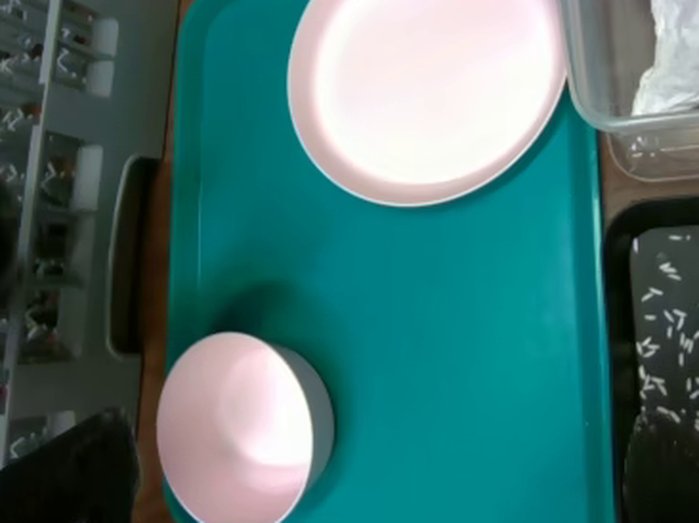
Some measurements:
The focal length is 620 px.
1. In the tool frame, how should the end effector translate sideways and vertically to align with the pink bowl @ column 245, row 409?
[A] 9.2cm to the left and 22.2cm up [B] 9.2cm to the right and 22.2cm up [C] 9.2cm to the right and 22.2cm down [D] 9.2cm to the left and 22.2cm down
D
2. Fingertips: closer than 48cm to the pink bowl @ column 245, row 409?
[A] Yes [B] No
A
